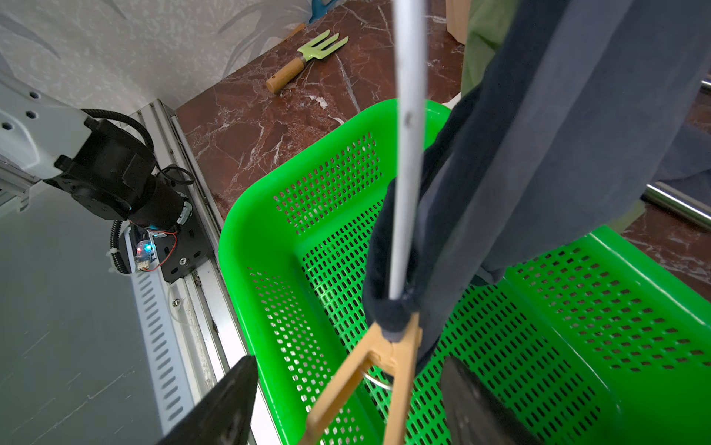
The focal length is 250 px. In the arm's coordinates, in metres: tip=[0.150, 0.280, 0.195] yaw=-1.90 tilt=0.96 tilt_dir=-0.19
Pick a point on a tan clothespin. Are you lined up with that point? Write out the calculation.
Tan clothespin: pixel (393, 357)
Going straight down, the gripper lands at: (349, 367)
Gap right in the picture ≈ 0.017 m
Gap up in the picture ≈ 0.003 m
Picture right, in the arm's axes = (cos(yaw), sin(yaw)) = (cos(-1.90), sin(-1.90)) = (-0.323, -0.946)
Picture up, in the arm's axes = (-sin(yaw), cos(yaw)) = (0.946, -0.323)
Move = gap right × picture right + gap up × picture up = 0.017 × (-0.323, -0.946) + 0.003 × (0.946, -0.323) = (-0.003, -0.017) m
Goal = tip + move = (0.150, 0.280) + (-0.003, -0.017) = (0.147, 0.263) m
Distance to move = √((-0.003)² + (-0.017)²) = 0.017 m
Lined up (within 0.02 m)? 0.017 < 0.02, so yes
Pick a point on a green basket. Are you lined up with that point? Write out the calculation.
Green basket: pixel (583, 340)
Going straight down, the gripper lands at: (349, 367)
Gap right in the picture ≈ 0.178 m
Gap up in the picture ≈ 0.021 m
Picture right, in the arm's axes = (cos(yaw), sin(yaw)) = (cos(-1.90), sin(-1.90)) = (-0.323, -0.946)
Picture up, in the arm's axes = (-sin(yaw), cos(yaw)) = (0.946, -0.323)
Move = gap right × picture right + gap up × picture up = 0.178 × (-0.323, -0.946) + 0.021 × (0.946, -0.323) = (-0.038, -0.175) m
Goal = tip + move = (0.150, 0.280) + (-0.038, -0.175) = (0.112, 0.105) m
Distance to move = √((-0.038)² + (-0.175)²) = 0.179 m
Lined up (within 0.02 m)? 0.179 ≥ 0.02, so no
